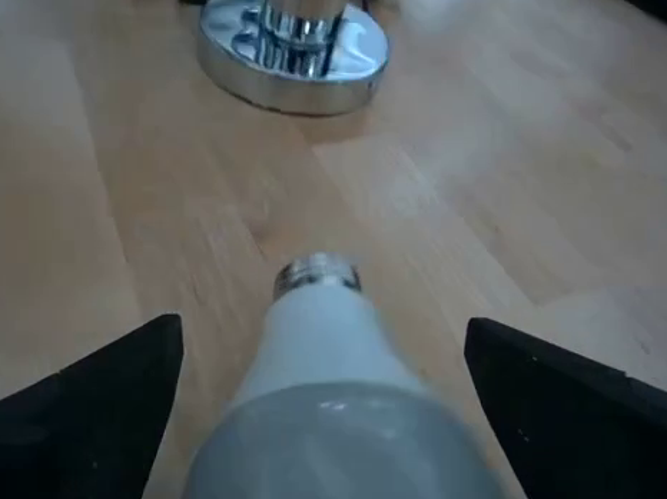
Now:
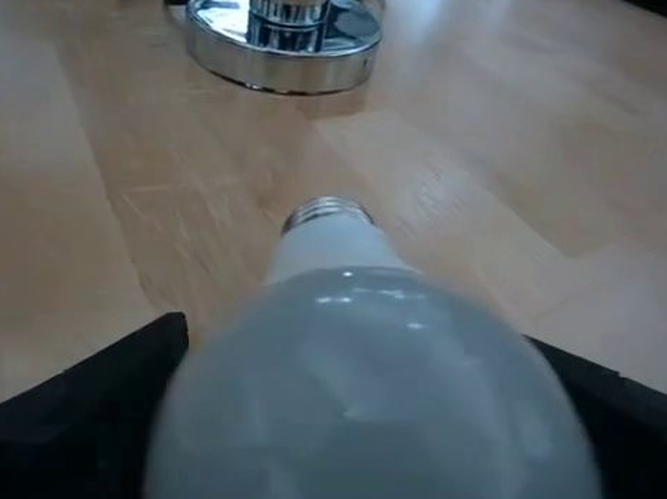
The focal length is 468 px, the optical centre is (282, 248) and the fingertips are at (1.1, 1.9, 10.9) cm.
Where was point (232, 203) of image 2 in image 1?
[230, 235]
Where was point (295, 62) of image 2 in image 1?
[301, 86]
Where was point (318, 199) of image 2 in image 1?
[312, 256]
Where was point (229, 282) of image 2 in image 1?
[222, 316]
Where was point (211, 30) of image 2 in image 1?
[220, 47]
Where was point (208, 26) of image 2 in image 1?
[217, 42]
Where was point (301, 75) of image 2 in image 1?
[306, 98]
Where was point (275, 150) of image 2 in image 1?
[274, 177]
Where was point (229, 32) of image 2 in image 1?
[238, 49]
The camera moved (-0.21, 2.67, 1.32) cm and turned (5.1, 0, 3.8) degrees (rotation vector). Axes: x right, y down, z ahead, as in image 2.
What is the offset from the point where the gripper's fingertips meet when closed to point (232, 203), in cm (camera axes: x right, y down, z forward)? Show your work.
Match in image 1: (230, 235)
Lens distortion: small
Without the rotation = (230, 235) rotated by (-5.1, 0, -3.8) degrees = (231, 280)
Shift in y = 280 - 203 = 77 px
Pixels from centre = 280 - 248 = 32 px
Depth = (focal length * move down - pixels from centre * move ahead) / shift = (468 * 2.67 - 32 * 1.32) / 77 = (1249.56 - 42.24) / 77 = 1207.32 / 77 = 15.7 cm
Right of the camera = (x - centre x) * depth / focal length = (232 - 282) * 15.7 / 468 = -1.7 cm
Down from the camera = (y - centre y) * depth / focal length = (203 - 248) * 15.7 / 468 = -1.5 cm
Offset = (right, down, depth) - fingertips = (-1.7, -1.5, 15.7) - (1.1, 1.9, 10.9) = (-2.8, -3.4, 4.8) cm
If I closed now, would that point be between the fingertips? no
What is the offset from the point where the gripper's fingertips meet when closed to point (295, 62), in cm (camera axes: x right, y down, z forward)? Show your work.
Match in image 1: (301, 86)
Lens distortion: small
Without the rotation = (301, 86) rotated by (-5.1, 0, -3.8) degrees = (291, 130)
Shift in y = 130 - 62 = 68 px
Pixels from centre = 130 - 248 = -118 px
Depth = (focal length * move down - pixels from centre * move ahead) / shift = (468 * 2.67 - (-118) * 1.32) / 68 = (1249.56 - (-155.76)) / 68 = 1405.32 / 68 = 20.7 cm
Right of the camera = (x - centre x) * depth / focal length = (295 - 282) * 20.7 / 468 = 0.6 cm
Down from the camera = (y - centre y) * depth / focal length = (62 - 248) * 20.7 / 468 = -8.2 cm
Offset = (right, down, depth) - fingertips = (0.6, -8.2, 20.7) - (1.1, 1.9, 10.9) = (-0.5, -10.1, 9.8) cm
If I closed now, would that point be between the fingertips? no
